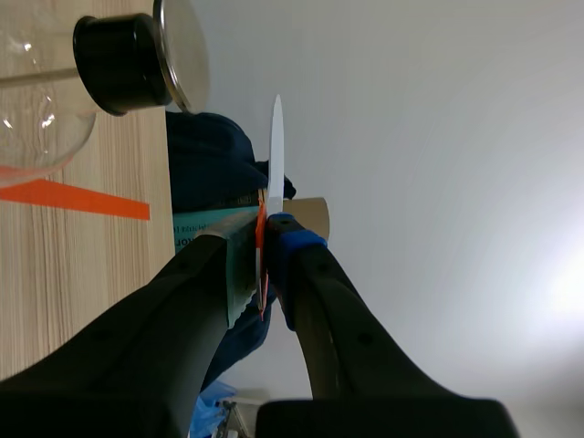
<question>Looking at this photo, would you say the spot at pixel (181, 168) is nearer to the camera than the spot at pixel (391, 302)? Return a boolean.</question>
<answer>True</answer>
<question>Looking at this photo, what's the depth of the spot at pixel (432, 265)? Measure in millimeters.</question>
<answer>1274 mm</answer>
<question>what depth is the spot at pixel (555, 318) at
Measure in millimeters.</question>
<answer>1496 mm</answer>
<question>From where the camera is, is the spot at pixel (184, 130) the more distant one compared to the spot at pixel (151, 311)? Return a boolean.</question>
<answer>True</answer>
